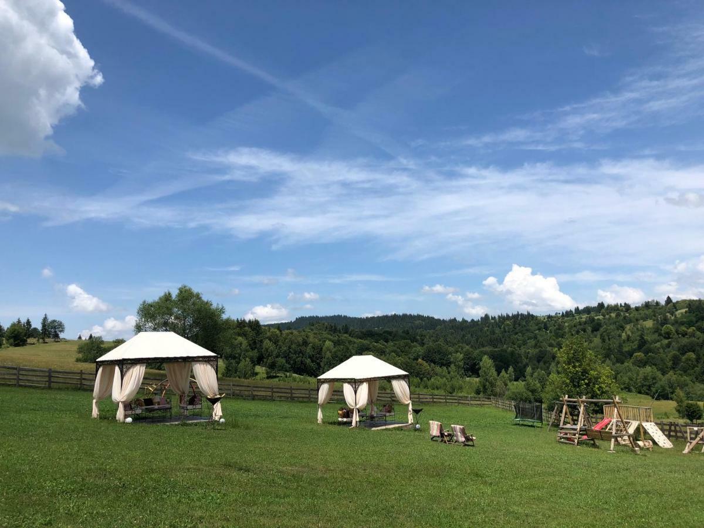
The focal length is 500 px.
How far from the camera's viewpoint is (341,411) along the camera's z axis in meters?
22.1

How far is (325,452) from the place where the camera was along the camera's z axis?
12688 mm

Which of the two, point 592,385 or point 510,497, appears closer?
point 510,497

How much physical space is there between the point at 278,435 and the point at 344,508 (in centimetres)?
827

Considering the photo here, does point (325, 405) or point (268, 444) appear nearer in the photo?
point (268, 444)

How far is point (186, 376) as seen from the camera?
66.8ft

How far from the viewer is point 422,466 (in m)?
11.5

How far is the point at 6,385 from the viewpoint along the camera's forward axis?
25.2 metres

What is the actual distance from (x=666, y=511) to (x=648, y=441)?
12304mm

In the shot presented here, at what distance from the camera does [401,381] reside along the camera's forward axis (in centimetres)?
2316

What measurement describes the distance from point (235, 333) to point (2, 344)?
121ft

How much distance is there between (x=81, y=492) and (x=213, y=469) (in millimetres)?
2561

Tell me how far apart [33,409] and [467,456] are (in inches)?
567

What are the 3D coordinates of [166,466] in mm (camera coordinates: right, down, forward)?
(-3470, 3777, 9438)

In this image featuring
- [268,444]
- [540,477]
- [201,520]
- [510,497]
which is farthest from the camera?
[268,444]

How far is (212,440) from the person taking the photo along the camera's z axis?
1336cm

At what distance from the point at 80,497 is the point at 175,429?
28.1 feet

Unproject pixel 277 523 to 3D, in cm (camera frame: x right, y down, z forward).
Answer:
(-101, 354, 689)

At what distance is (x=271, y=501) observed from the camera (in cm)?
791

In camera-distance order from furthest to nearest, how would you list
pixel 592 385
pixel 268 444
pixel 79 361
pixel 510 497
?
pixel 79 361 → pixel 592 385 → pixel 268 444 → pixel 510 497

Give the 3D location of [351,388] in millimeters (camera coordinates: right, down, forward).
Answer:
(-38, 5294, 21547)

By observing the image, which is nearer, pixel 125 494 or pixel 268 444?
pixel 125 494

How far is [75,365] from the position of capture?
45.4m
